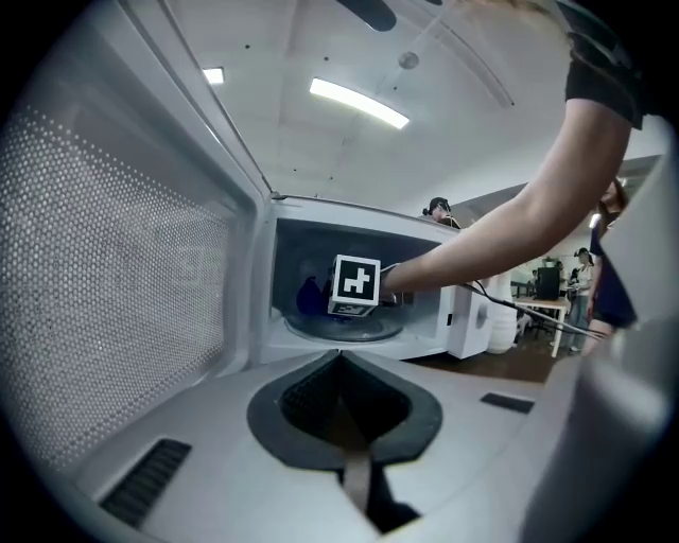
(1) How far is the point at column 230, row 261 from where the picture was taken? Round it. Write numbers in words.
Solution: thirteen centimetres
(2) what depth is the point at column 212, row 300 at
Round it. Write numbers in words.
Solution: eleven centimetres
(3) Check: the point at column 284, row 147 nearer than 100 centimetres to camera? True or false?
Solution: false
